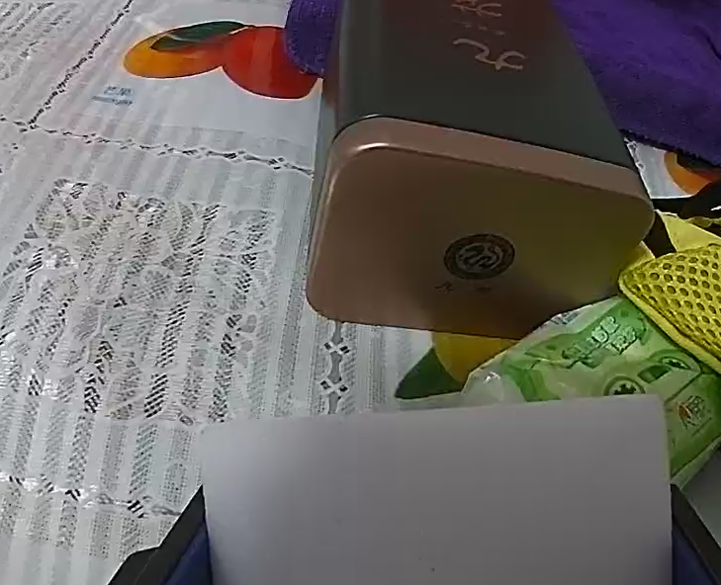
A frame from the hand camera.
**Question:** does the spot at pixel x=644, y=212 sit further than 30 cm away from the lens
**Answer:** No

**Question:** does the spot at pixel x=396, y=375 sit further than 8.5 cm away from the lens
**Answer:** Yes

**Question:** does the spot at pixel x=96, y=408 sit further than 20 cm away from the lens
**Answer:** No

**Question:** does the spot at pixel x=675, y=205 sit further than 9 cm away from the lens
**Answer:** Yes

**Question:** does the spot at pixel x=501, y=364 sit further than 30 cm away from the lens
**Answer:** No

